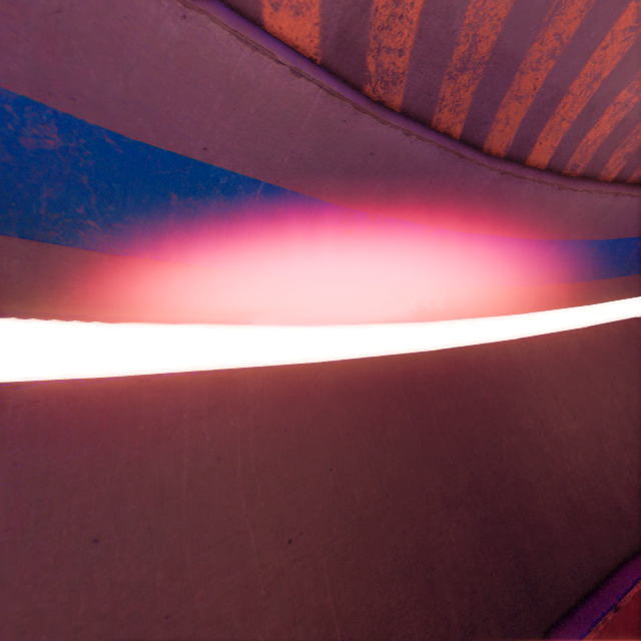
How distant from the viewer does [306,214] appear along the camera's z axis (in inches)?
239

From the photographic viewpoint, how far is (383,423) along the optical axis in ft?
22.5

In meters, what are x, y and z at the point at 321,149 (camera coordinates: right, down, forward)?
(0.01, -2.87, 5.39)

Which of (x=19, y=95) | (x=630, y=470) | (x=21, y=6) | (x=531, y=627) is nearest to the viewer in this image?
(x=21, y=6)

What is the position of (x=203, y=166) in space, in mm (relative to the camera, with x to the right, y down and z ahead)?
(-1728, -2277, 4746)

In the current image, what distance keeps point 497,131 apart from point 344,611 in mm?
9770

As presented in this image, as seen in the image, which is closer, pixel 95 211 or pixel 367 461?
pixel 95 211

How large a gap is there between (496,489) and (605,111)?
9535 mm

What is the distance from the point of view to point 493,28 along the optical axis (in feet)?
17.8

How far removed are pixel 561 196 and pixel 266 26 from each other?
8.93m

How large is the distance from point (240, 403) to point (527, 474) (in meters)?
7.78

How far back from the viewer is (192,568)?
4.09 metres

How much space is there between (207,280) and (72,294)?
179cm

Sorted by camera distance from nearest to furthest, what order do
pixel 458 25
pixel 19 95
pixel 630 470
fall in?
1. pixel 19 95
2. pixel 458 25
3. pixel 630 470

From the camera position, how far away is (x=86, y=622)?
11.1ft

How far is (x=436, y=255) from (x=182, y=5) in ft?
23.0

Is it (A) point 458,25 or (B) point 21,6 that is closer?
(B) point 21,6

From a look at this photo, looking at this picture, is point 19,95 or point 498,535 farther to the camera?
point 498,535

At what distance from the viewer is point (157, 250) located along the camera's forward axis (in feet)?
15.7

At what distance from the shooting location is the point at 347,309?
23.3ft

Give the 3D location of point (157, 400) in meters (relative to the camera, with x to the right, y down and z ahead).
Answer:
(-2.34, 1.15, 4.61)

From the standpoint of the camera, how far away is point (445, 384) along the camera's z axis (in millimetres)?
8352

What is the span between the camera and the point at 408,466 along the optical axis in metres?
6.73
